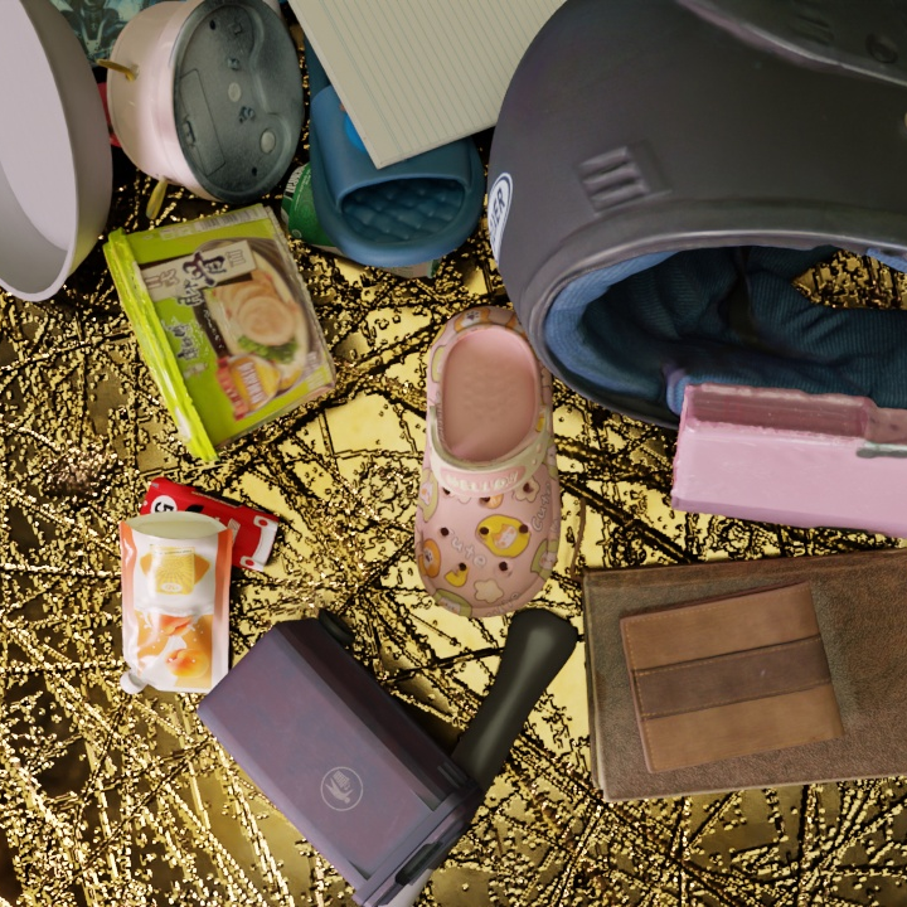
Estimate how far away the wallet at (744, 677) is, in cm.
70.0
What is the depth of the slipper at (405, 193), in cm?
69.2
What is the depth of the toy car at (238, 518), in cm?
74.0
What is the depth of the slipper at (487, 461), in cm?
71.1
